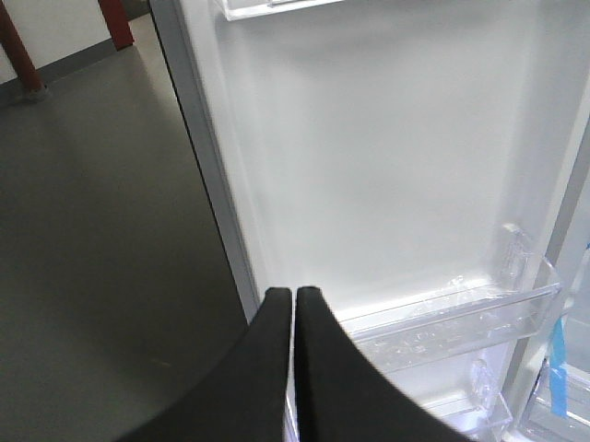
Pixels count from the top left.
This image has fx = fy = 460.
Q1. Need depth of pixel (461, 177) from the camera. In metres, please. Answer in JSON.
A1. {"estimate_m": 0.49}

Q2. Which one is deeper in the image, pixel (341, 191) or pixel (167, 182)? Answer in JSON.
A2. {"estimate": "pixel (167, 182)"}

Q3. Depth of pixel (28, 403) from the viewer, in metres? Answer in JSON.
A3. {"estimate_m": 1.33}

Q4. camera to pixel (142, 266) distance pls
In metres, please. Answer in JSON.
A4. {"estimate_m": 1.70}

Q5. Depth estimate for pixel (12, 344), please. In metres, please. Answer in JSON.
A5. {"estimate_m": 1.51}

